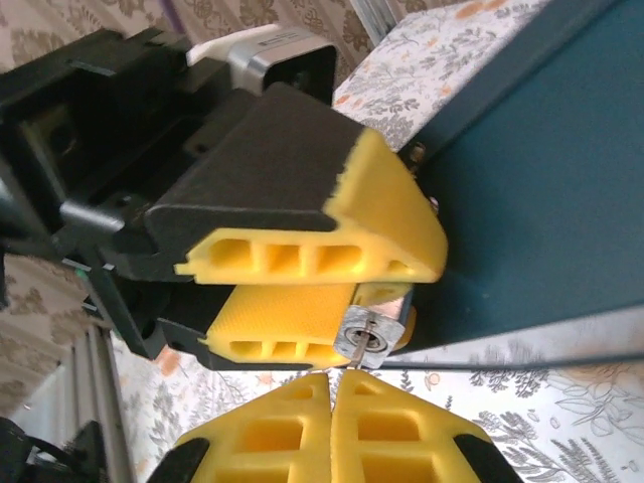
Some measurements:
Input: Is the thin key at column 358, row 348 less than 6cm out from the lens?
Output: No.
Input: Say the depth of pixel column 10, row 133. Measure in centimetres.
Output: 7.5cm.
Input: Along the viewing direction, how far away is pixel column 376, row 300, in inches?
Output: 3.9in.
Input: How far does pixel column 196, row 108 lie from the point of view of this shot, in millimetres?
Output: 109mm.
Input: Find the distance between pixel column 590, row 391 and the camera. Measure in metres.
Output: 0.206m.
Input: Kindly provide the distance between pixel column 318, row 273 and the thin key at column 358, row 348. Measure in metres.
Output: 0.027m.
